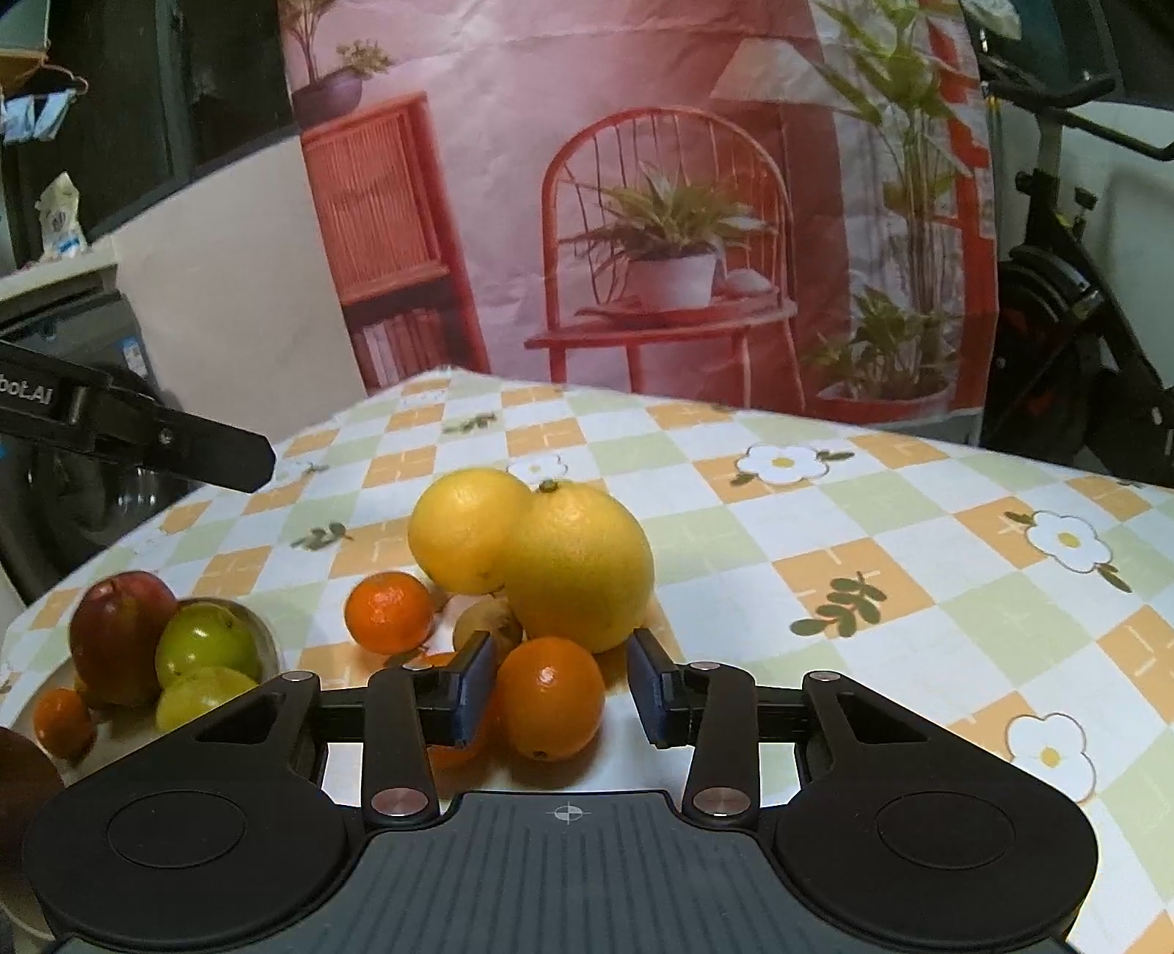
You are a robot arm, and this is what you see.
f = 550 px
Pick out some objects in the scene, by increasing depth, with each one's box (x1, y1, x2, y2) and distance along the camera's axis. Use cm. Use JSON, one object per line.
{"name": "green fruit", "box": [156, 666, 257, 733], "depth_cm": 14.5}
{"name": "orange fruit", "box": [495, 636, 605, 762], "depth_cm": 15.6}
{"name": "red apple", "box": [69, 571, 178, 707], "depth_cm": 17.5}
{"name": "yellow pomelo", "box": [503, 481, 654, 653], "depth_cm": 17.7}
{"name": "green fruit", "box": [155, 602, 261, 690], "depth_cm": 18.1}
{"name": "brown kiwi", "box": [453, 596, 523, 664], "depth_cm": 20.0}
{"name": "orange fruit", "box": [344, 572, 434, 655], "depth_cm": 20.8}
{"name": "yellow pomelo", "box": [408, 468, 533, 595], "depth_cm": 22.1}

